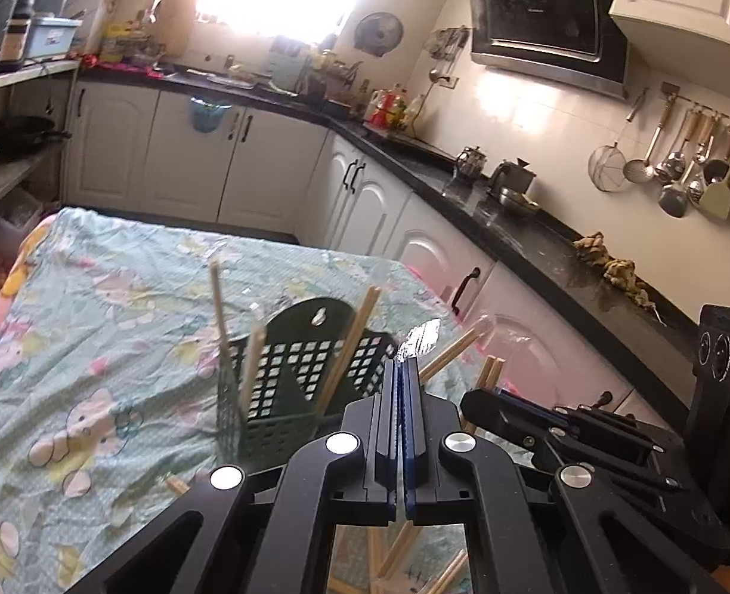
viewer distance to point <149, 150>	1327 mm
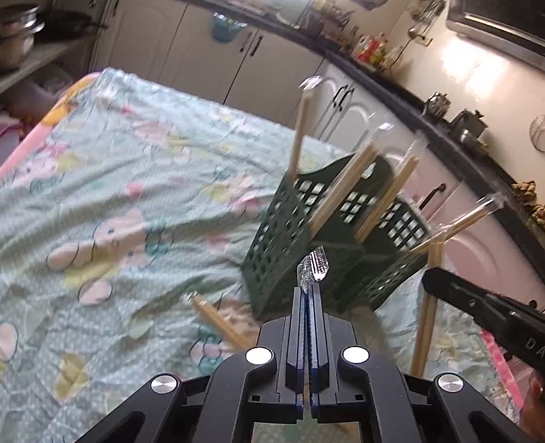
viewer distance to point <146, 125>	431 mm
